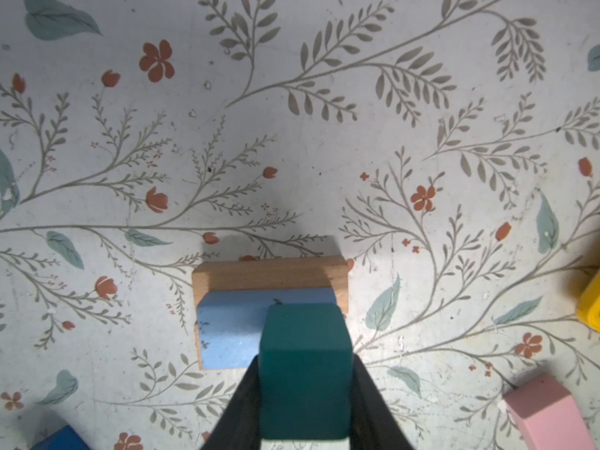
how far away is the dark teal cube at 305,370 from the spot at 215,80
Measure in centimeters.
~12.1 cm
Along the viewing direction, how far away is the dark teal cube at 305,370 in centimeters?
~7.7 cm
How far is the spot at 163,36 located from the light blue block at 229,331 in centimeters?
~12.8 cm
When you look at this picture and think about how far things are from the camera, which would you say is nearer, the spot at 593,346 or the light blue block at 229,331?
the light blue block at 229,331
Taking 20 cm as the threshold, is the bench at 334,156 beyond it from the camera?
no
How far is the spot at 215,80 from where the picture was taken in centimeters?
~12.0 cm
